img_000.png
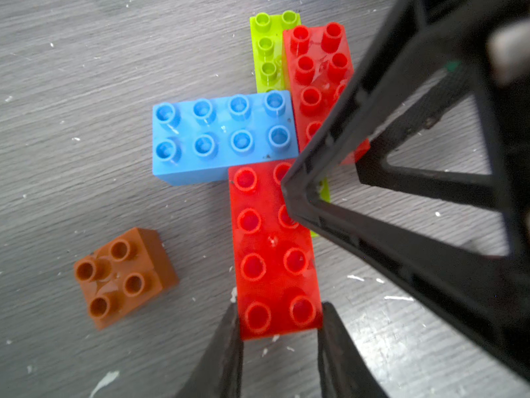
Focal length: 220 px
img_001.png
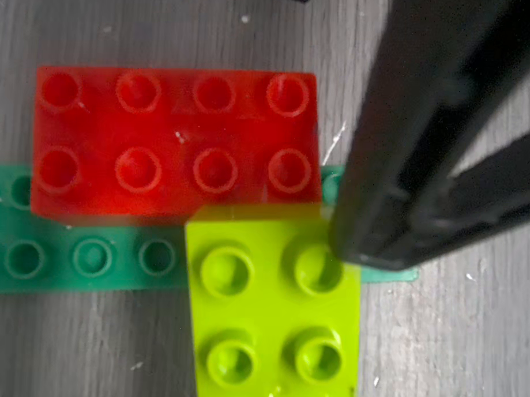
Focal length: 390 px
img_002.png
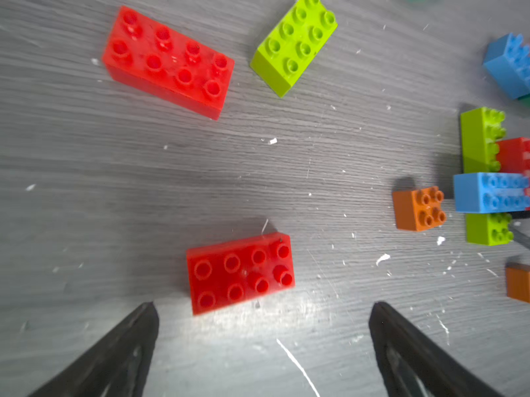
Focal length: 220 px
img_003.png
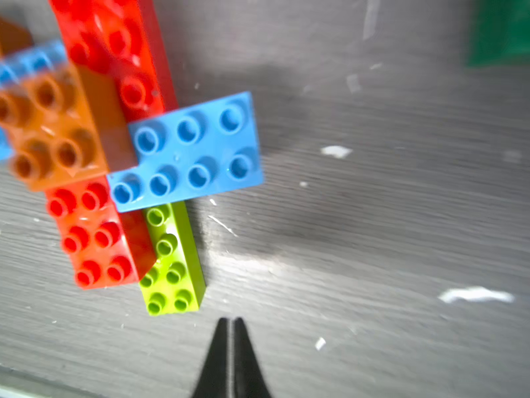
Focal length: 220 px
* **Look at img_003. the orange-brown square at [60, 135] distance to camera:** 69 mm.
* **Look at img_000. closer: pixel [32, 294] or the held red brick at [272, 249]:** The held red brick at [272, 249].
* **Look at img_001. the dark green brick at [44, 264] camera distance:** 96 mm.
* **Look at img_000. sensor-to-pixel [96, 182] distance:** 134 mm.
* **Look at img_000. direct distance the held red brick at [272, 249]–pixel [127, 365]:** 97 mm.
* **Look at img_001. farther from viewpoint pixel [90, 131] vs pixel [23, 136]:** Pixel [23, 136].
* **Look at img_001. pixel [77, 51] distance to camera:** 131 mm.
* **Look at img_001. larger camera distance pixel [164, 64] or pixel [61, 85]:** Pixel [164, 64].
